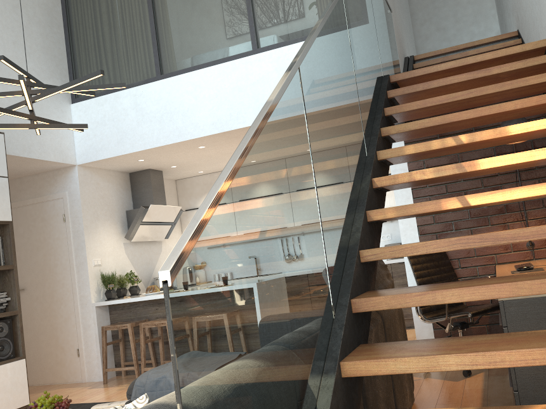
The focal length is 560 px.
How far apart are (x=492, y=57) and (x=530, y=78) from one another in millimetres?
613

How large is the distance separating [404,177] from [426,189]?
2.30m

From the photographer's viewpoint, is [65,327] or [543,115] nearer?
[543,115]

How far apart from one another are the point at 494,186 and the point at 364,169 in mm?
2335

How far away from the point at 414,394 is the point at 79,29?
532 cm

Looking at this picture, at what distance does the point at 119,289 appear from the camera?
655 cm

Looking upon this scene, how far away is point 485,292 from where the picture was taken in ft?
6.25

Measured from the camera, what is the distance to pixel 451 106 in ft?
11.6

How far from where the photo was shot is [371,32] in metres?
3.88

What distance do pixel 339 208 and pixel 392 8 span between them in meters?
4.30

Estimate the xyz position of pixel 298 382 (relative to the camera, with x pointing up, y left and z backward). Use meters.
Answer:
(-0.50, -0.07, -1.58)

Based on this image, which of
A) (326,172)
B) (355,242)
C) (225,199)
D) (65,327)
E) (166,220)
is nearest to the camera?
(225,199)

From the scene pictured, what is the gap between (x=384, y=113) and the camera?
3573mm

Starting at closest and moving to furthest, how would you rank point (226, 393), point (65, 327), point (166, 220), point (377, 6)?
point (226, 393), point (377, 6), point (65, 327), point (166, 220)

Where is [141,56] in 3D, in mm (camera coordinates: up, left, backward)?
(1615, 1423, -6187)

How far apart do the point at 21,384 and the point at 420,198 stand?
377 centimetres

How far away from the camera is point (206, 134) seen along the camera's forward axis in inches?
229

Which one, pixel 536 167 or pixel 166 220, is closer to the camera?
pixel 536 167

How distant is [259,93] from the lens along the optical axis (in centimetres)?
560

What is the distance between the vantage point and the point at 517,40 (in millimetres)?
5643

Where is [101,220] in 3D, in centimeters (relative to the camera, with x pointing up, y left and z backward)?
(-19, 200, -662)

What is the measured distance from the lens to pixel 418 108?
350 cm

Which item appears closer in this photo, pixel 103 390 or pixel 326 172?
pixel 326 172
